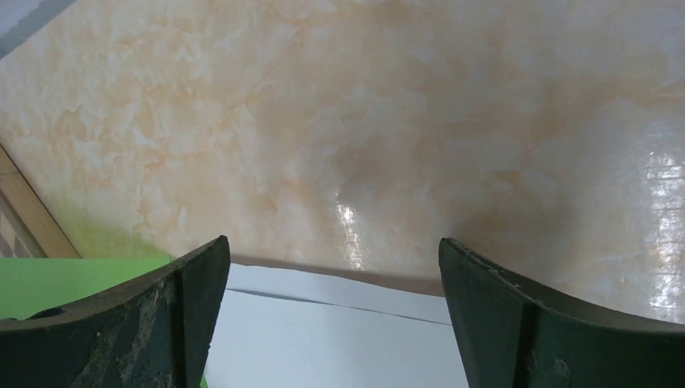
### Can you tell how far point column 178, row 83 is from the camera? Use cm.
21.1

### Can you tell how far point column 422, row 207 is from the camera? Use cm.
15.2

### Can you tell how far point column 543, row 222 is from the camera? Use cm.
12.9

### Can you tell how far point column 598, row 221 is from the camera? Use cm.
12.0

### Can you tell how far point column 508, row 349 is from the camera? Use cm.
8.8

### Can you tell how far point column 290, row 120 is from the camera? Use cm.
17.6

